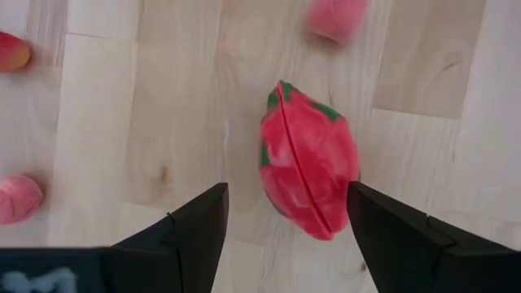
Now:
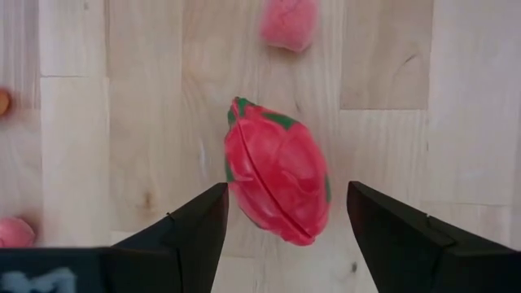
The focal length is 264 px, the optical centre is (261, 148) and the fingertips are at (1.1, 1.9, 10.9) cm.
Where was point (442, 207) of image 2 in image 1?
[457, 216]
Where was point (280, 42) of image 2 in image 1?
[325, 31]
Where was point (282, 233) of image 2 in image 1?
[305, 224]
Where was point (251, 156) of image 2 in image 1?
[293, 143]
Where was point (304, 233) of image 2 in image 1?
[328, 228]
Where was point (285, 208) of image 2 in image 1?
[316, 200]
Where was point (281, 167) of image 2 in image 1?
[321, 158]
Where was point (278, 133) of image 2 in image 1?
[322, 123]
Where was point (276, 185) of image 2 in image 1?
[312, 175]
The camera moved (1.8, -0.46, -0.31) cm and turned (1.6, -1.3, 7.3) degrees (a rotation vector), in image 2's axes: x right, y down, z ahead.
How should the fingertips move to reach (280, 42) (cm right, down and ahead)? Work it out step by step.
Same point in image 1: (325, 31)
Lens distortion: small
With the camera's turn undone = (325, 31) rotated by (-1.6, 1.3, -7.3) degrees = (316, 32)
Parallax in x = 316 - 280 = 36 px
Pixels from centre = 316 - 261 = 55 px
Depth = (focal length * move right - pixels from centre * move ahead) / parallax = (264 * 1.8 - 55 * (-0.31)) / 36 = (475.2 - (-17.05)) / 36 = 492.25 / 36 = 13.7 cm
Right of the camera = (x - centre x) * depth / focal length = (280 - 261) * 13.7 / 264 = 1.0 cm
Down from the camera = (y - centre y) * depth / focal length = (42 - 148) * 13.7 / 264 = -5.5 cm
Offset = (right, down, depth) - fingertips = (1.0, -5.5, 13.7) - (1.1, 1.9, 10.9) = (-0.1, -7.4, 2.8) cm
Between the fingers? no
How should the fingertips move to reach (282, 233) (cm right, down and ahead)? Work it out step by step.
Same point in image 1: (305, 224)
Lens distortion: small
With the camera's turn undone = (305, 224) rotated by (-1.6, 1.3, -7.3) degrees = (321, 226)
Parallax in x = 321 - 282 = 39 px
Pixels from centre = 321 - 261 = 60 px
Depth = (focal length * move right - pixels from centre * move ahead) / parallax = (264 * 1.8 - 60 * (-0.31)) / 39 = (475.2 - (-18.6)) / 39 = 493.8 / 39 = 12.7 cm
Right of the camera = (x - centre x) * depth / focal length = (282 - 261) * 12.7 / 264 = 1.0 cm
Down from the camera = (y - centre y) * depth / focal length = (233 - 148) * 12.7 / 264 = 4.1 cm
Offset = (right, down, depth) - fingertips = (1.0, 4.1, 12.7) - (1.1, 1.9, 10.9) = (-0.1, 2.2, 1.8) cm
Between the fingers? no
